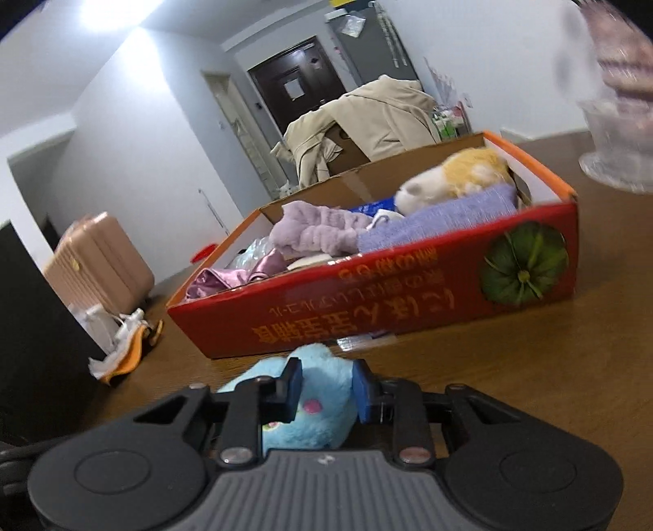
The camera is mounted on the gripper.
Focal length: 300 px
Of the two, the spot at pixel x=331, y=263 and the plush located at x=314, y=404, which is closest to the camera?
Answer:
The plush located at x=314, y=404
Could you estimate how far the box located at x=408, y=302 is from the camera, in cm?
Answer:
18.2 centimeters
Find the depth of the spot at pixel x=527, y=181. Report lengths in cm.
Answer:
18.8 centimeters
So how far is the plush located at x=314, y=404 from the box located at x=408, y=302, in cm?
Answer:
8.9 centimeters
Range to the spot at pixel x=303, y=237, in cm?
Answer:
28.1 centimeters
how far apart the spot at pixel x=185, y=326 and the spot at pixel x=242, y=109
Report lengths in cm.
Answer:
408.8 centimeters
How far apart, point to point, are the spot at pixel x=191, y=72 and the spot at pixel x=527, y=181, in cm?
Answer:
350.0 centimeters
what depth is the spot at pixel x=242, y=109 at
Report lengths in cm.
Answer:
335.0 centimeters
